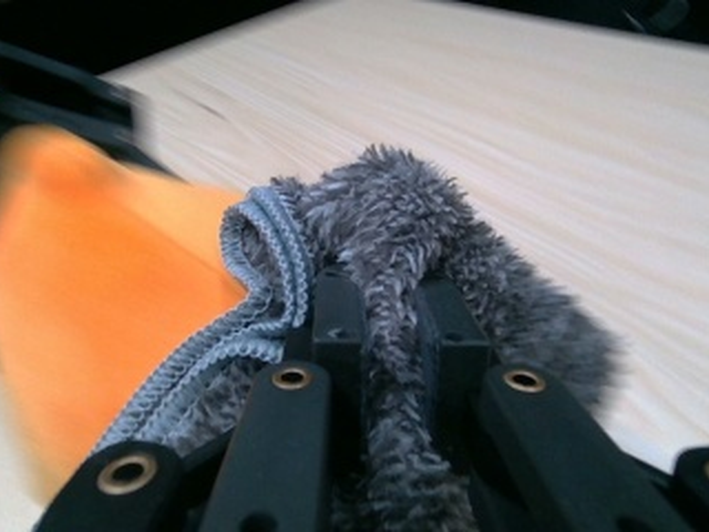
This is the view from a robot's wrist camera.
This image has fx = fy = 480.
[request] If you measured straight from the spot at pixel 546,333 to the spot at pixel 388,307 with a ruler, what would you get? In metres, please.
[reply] 0.037 m
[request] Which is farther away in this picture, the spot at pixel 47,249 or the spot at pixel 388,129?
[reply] the spot at pixel 388,129
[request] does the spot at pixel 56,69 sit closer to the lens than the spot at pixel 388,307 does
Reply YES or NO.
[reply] NO
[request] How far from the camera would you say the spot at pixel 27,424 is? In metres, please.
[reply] 0.101 m
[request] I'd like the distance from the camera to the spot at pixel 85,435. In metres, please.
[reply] 0.096 m
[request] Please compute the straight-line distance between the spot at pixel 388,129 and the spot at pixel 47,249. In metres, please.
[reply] 0.295 m
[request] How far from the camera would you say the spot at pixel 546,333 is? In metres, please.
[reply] 0.103 m
